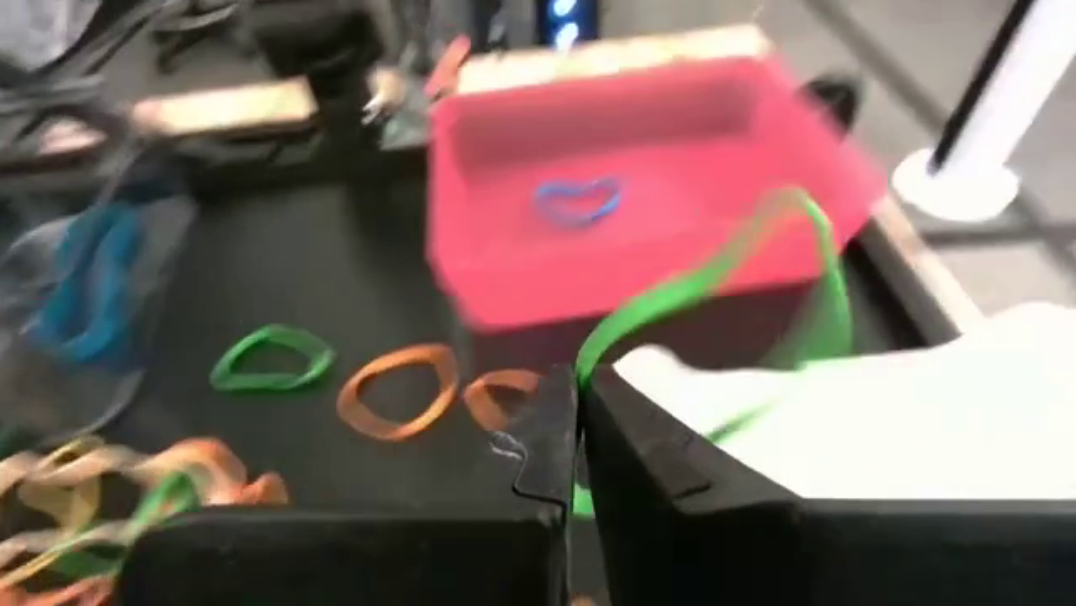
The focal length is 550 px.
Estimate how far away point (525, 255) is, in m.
0.299
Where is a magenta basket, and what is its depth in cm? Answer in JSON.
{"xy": [703, 133], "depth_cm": 44.7}
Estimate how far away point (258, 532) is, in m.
0.033
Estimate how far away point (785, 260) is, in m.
0.330
